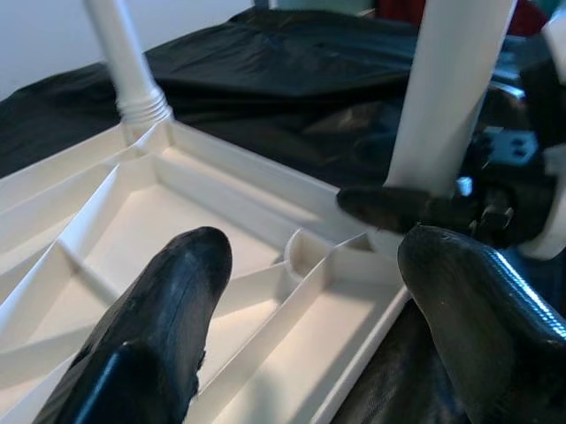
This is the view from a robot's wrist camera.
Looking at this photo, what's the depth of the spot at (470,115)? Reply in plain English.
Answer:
Maybe 6.8 in.
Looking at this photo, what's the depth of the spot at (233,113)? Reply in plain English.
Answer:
Maybe 17.3 in.
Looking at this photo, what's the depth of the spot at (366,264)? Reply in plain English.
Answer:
Maybe 8.8 in.
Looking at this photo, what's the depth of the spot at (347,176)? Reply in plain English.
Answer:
Maybe 12.9 in.
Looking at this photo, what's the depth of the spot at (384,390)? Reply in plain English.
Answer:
Maybe 7.3 in.
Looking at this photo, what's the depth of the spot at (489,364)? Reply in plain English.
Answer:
Maybe 2.6 in.
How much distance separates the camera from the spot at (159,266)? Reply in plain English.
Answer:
The depth is 2.9 in.
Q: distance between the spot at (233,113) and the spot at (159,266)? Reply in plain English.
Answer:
It comes to 15.4 in.
